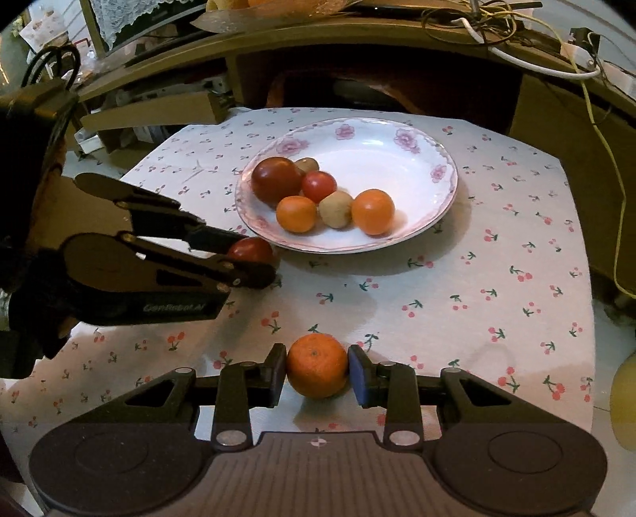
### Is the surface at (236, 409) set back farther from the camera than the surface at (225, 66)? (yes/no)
no

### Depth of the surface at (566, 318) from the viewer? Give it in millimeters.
151

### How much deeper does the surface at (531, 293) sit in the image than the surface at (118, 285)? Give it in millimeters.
76

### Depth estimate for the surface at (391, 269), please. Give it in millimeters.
204

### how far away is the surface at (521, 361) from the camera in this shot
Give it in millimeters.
144

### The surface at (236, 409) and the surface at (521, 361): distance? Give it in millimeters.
169

